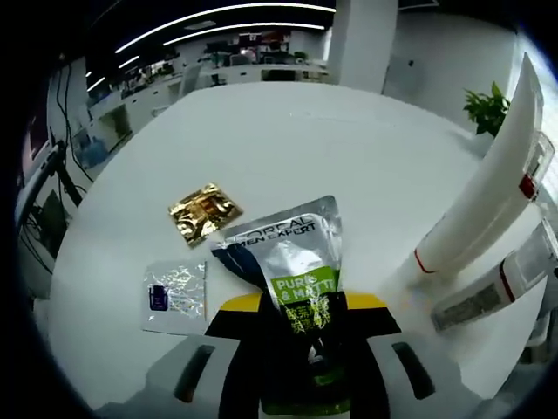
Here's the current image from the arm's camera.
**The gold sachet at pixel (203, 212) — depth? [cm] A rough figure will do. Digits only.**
17

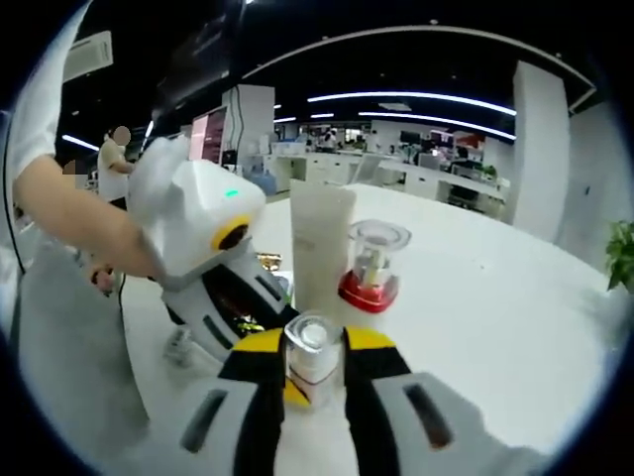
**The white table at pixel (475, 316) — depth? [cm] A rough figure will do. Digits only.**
24

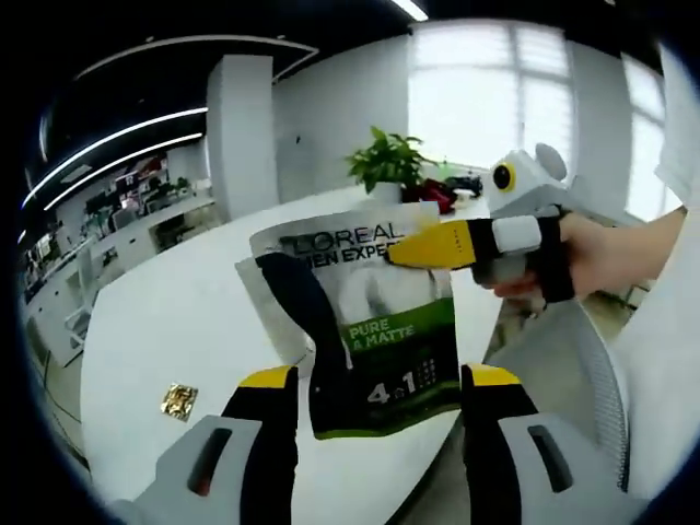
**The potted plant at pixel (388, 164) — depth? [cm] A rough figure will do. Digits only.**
87

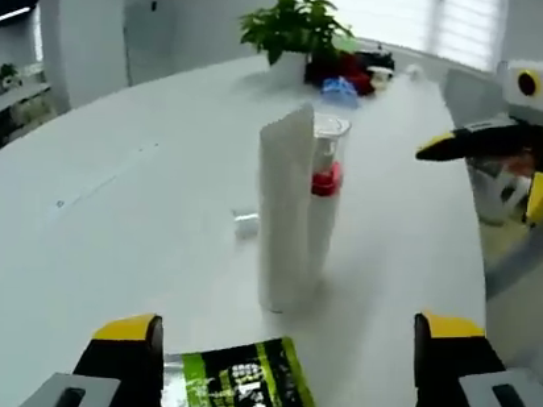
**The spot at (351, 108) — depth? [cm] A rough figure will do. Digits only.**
75

